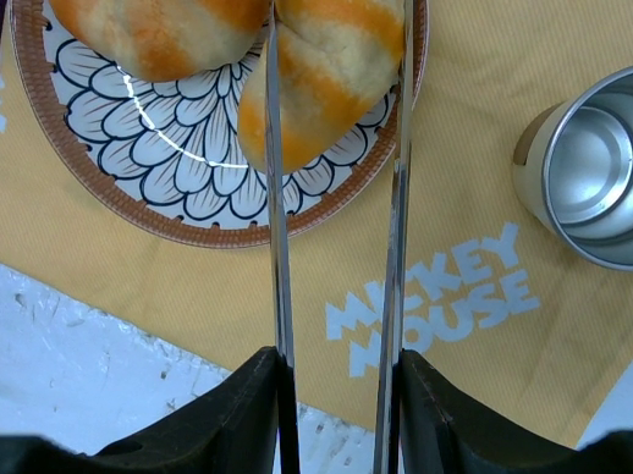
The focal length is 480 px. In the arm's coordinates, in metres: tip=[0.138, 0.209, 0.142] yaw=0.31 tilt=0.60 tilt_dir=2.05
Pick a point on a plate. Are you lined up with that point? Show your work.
Plate: at (171, 147)
Where the gripper would land if it went straight down: (369, 263)
Error right in the image ≈ -0.111 m
Error up in the image ≈ 0.067 m
Image right, in the arm's axes = (cos(yaw), sin(yaw)) = (cos(0.31), sin(0.31)) = (0.952, 0.305)
Image up, in the arm's axes = (-sin(yaw), cos(yaw)) = (-0.305, 0.952)
Move = error right · image right + error up · image up = -0.111 · (0.952, 0.305) + 0.067 · (-0.305, 0.952) = (-0.126, 0.030) m
New position = tip + move = (0.138, 0.209) + (-0.126, 0.030) = (0.012, 0.239) m
Distance to move = √((-0.126)² + 0.030²) = 0.130 m
Lined up (within 0.02 m)? 0.130 ≥ 0.02, so no
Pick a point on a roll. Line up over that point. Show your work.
Roll: at (323, 75)
Where the gripper would land if it went straight down: (369, 263)
Error right in the image ≈ -0.013 m
Error up in the image ≈ 0.090 m
Image right, in the arm's axes = (cos(yaw), sin(yaw)) = (cos(0.31), sin(0.31)) = (0.952, 0.305)
Image up, in the arm's axes = (-sin(yaw), cos(yaw)) = (-0.305, 0.952)
Move = error right · image right + error up · image up = -0.013 · (0.952, 0.305) + 0.090 · (-0.305, 0.952) = (-0.040, 0.082) m
New position = tip + move = (0.138, 0.209) + (-0.040, 0.082) = (0.098, 0.291) m
Distance to move = √((-0.040)² + 0.082²) = 0.091 m
Already lined up (within 0.02 m)? 0.091 ≥ 0.02, so no
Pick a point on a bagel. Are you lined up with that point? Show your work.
Bagel: at (153, 31)
Where the gripper would land if it went straight down: (369, 263)
Error right in the image ≈ -0.095 m
Error up in the image ≈ 0.117 m
Image right, in the arm's axes = (cos(yaw), sin(yaw)) = (cos(0.31), sin(0.31)) = (0.952, 0.305)
Image up, in the arm's axes = (-sin(yaw), cos(yaw)) = (-0.305, 0.952)
Move = error right · image right + error up · image up = -0.095 · (0.952, 0.305) + 0.117 · (-0.305, 0.952) = (-0.126, 0.082) m
New position = tip + move = (0.138, 0.209) + (-0.126, 0.082) = (0.012, 0.291) m
Distance to move = √((-0.126)² + 0.082²) = 0.150 m
Lined up (within 0.02 m)? 0.150 ≥ 0.02, so no
